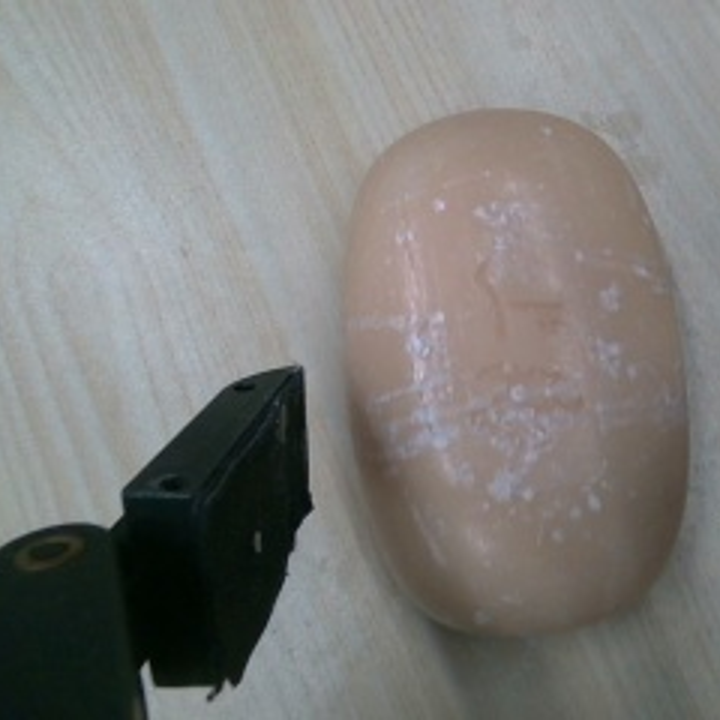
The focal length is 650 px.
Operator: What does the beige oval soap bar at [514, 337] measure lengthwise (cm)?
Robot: about 9.1 cm
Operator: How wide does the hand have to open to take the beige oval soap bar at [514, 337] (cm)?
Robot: about 5.6 cm
